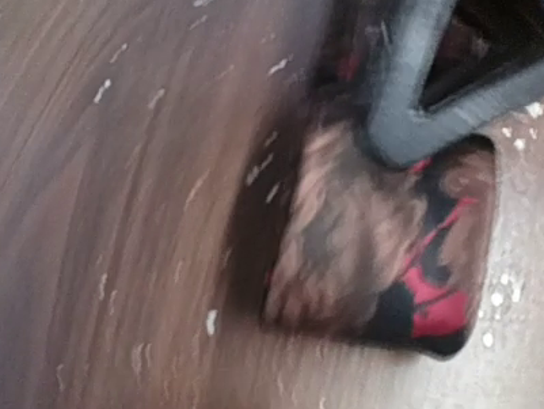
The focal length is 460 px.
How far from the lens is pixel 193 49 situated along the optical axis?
0.19 metres

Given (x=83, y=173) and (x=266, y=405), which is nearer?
(x=266, y=405)

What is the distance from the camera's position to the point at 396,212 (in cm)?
11.3

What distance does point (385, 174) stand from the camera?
117 millimetres

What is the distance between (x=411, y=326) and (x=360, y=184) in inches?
1.52

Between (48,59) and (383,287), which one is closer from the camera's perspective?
(383,287)

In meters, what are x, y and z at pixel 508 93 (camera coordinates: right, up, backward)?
(0.061, 0.030, -0.106)

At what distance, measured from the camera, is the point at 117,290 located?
15.0cm

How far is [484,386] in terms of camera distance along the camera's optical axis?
0.14 metres

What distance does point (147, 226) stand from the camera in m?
0.16

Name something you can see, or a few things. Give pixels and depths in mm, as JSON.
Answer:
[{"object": "wooden table", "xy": [21, 228], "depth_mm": 160}]

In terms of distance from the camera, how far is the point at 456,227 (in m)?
0.11

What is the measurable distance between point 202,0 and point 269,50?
4.7 centimetres

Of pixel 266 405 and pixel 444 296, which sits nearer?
pixel 444 296

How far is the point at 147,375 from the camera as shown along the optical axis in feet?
0.46

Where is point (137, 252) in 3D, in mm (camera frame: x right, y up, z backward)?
(-47, -17, -156)

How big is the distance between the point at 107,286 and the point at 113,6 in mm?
139

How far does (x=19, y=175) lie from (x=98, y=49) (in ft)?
0.23
